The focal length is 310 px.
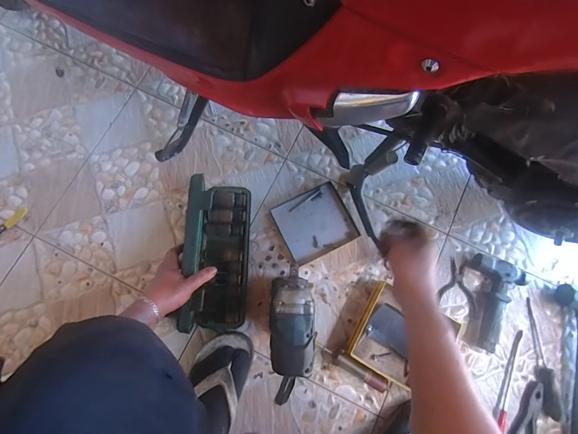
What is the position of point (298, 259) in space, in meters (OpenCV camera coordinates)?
(0.021, 0.092, 0.678)

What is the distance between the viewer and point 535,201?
16.18 inches

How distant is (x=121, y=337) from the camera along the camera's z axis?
26.2 cm

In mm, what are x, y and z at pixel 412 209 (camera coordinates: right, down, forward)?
(282, -16, 714)

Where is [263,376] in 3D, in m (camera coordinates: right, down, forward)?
(-0.052, 0.321, 0.632)

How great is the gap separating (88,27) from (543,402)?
104.1 centimetres

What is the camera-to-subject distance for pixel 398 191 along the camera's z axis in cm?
71.9

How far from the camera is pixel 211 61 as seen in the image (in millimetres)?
413

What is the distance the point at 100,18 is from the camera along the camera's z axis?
1.466ft

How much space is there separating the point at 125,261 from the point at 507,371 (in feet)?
2.730

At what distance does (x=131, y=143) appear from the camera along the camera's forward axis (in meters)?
0.732

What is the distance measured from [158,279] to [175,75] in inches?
12.71

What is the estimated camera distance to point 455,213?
71.5cm

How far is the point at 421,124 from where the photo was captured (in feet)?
1.322

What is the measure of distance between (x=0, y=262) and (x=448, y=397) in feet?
2.786

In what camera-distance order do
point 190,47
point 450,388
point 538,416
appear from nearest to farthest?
point 450,388 < point 190,47 < point 538,416

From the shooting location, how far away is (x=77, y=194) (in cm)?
69.9

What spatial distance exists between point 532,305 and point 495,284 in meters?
0.111

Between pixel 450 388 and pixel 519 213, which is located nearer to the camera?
pixel 450 388

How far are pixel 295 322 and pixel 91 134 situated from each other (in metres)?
0.653

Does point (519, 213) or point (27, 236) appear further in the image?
point (27, 236)

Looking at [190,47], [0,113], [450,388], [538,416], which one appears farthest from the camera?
[0,113]
